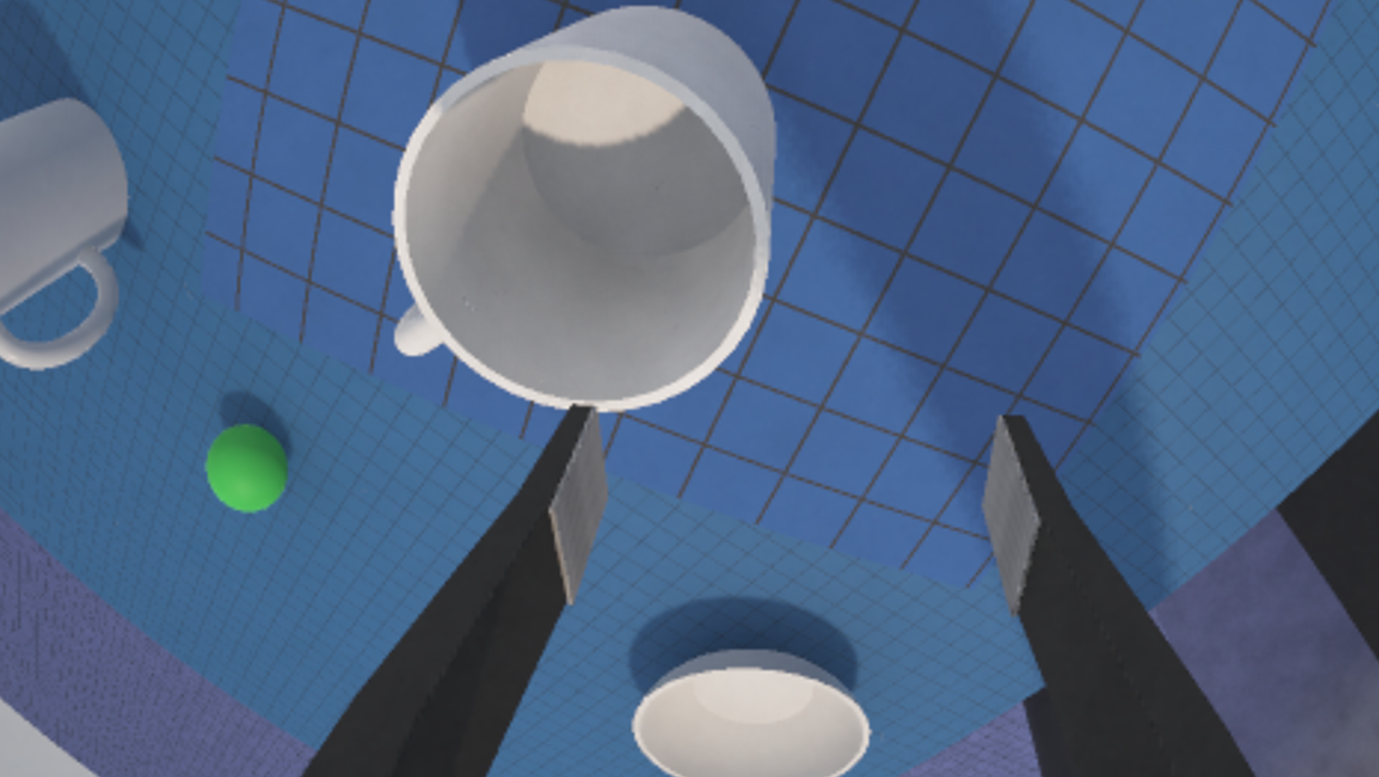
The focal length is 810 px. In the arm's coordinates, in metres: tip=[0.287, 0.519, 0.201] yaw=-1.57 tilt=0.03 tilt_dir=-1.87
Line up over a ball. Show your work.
Ball: pixel (247, 467)
Spot straight below the gripper: (792, 197)
Error right in the picture ≈ -0.232 m
Error up in the picture ≈ -0.111 m
Picture right, in the arm's axes = (cos(yaw), sin(yaw)) = (cos(-1.57), sin(-1.57)) = (0.001, -1.000)
Picture up, in the arm's axes = (-sin(yaw), cos(yaw)) = (1.000, 0.001)
Move = error right × picture right + error up × picture up = -0.232 × (0.001, -1.000) + (-0.111) × (1.000, 0.001) = (-0.111, 0.232) m
Target = tip + move = (0.287, 0.519) + (-0.111, 0.232) = (0.176, 0.751) m
Length of the move = √((-0.111)² + 0.232²) = 0.257 m
Lined up already (within 0.02 m)? 0.257 ≥ 0.02, so no
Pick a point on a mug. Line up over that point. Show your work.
Mug: pixel (591, 212)
Spot straight below the gripper: (792, 197)
Error right in the picture ≈ -0.069 m
Error up in the picture ≈ -0.005 m
Picture right, in the arm's axes = (cos(yaw), sin(yaw)) = (cos(-1.57), sin(-1.57)) = (0.001, -1.000)
Picture up, in the arm's axes = (-sin(yaw), cos(yaw)) = (1.000, 0.001)
Move = error right × picture right + error up × picture up = -0.069 × (0.001, -1.000) + (-0.005) × (1.000, 0.001) = (-0.005, 0.069) m
Target = tip + move = (0.287, 0.519) + (-0.005, 0.069) = (0.282, 0.588) m
Length of the move = √((-0.005)² + 0.069²) = 0.069 m
Lined up already (within 0.02 m)? 0.069 ≥ 0.02, so no
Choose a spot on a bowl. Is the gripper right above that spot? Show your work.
Bowl: pixel (751, 722)
Spot straight below the gripper: (792, 197)
Error right in the picture ≈ -0.015 m
Error up in the picture ≈ -0.288 m
Picture right, in the arm's axes = (cos(yaw), sin(yaw)) = (cos(-1.57), sin(-1.57)) = (0.001, -1.000)
Picture up, in the arm's axes = (-sin(yaw), cos(yaw)) = (1.000, 0.001)
Move = error right × picture right + error up × picture up = -0.015 × (0.001, -1.000) + (-0.288) × (1.000, 0.001) = (-0.288, 0.015) m
Target = tip + move = (0.287, 0.519) + (-0.288, 0.015) = (-0.001, 0.534) m
Length of the move = √((-0.288)² + 0.015²) = 0.288 m
Lined up (within 0.02 m)? 0.288 ≥ 0.02, so no
